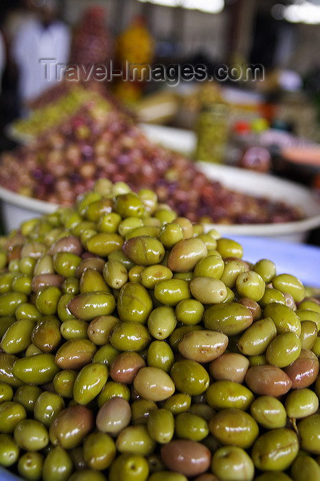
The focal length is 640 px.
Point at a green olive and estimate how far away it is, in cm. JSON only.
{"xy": [202, 345], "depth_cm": 31.4}
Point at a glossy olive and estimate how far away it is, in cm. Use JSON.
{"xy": [234, 428], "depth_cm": 30.7}
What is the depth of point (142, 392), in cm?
31.2
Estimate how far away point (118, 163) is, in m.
0.412
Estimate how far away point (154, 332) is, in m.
0.317
